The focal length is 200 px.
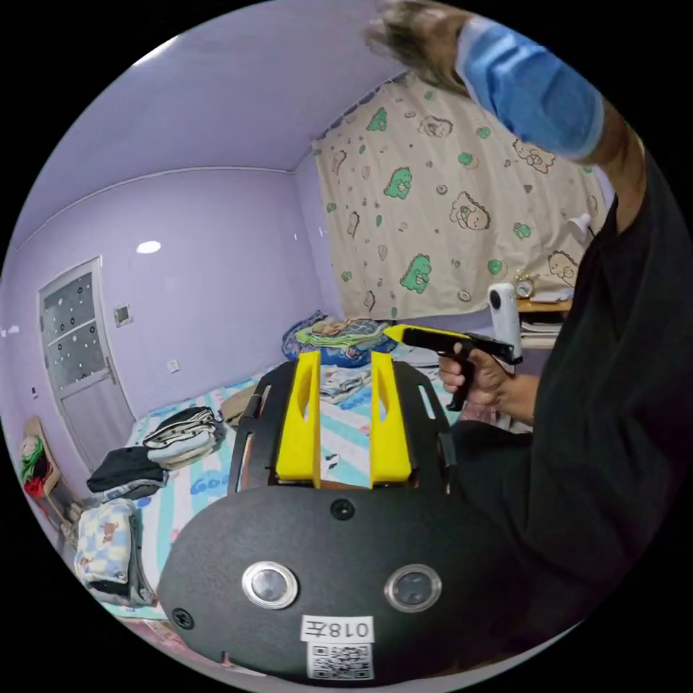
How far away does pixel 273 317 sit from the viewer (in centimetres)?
218.6

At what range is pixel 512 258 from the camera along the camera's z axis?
91.8cm

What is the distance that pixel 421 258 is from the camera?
4.437 ft

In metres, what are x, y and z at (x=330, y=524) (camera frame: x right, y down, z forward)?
(-0.005, 0.046, 0.042)

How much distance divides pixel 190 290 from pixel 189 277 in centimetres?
13.4

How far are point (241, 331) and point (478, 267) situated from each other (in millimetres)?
2186

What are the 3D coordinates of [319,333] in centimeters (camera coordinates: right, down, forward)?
(-28.5, -18.2, 195.4)

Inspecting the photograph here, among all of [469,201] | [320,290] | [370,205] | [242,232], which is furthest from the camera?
[320,290]

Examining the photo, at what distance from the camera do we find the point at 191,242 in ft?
4.943

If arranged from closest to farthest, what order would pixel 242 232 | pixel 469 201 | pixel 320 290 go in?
pixel 469 201, pixel 242 232, pixel 320 290

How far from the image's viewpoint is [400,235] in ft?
4.586

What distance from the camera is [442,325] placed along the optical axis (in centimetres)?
148.9

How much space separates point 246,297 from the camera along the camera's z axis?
197.4 cm

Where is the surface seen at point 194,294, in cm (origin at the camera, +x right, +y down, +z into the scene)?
(-152.4, -57.5, 161.2)

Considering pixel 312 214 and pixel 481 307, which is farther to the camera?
pixel 312 214

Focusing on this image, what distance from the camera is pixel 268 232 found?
2048 millimetres

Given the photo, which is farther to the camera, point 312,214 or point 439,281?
point 312,214

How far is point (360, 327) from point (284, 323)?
97.9cm

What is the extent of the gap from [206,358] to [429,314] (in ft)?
6.833

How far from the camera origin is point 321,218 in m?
2.063

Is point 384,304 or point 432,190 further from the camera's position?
point 384,304

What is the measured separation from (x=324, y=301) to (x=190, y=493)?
233.8cm

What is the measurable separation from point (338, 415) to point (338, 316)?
1.558m
